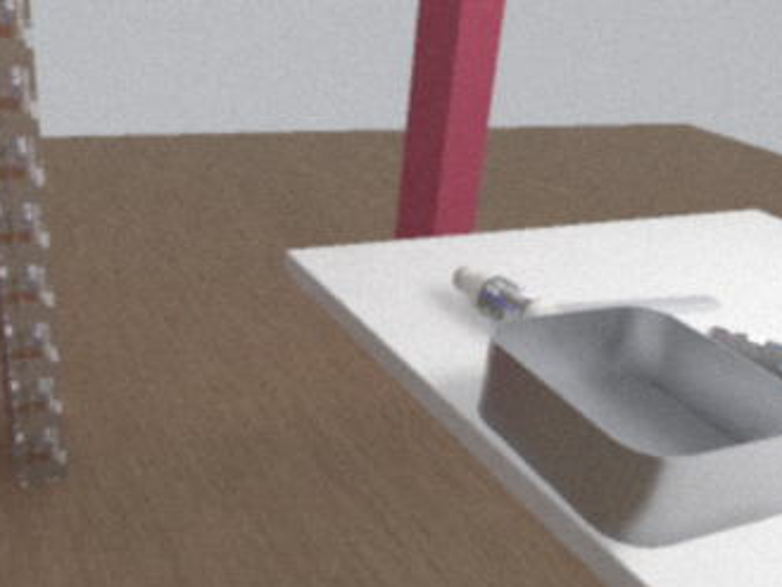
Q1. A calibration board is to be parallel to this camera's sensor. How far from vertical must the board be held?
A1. 23 deg.

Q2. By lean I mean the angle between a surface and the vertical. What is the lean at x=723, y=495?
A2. 0 deg.

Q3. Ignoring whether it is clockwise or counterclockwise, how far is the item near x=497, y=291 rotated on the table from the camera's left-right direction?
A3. 57 deg.

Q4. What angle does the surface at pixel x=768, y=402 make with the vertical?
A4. 0 deg.

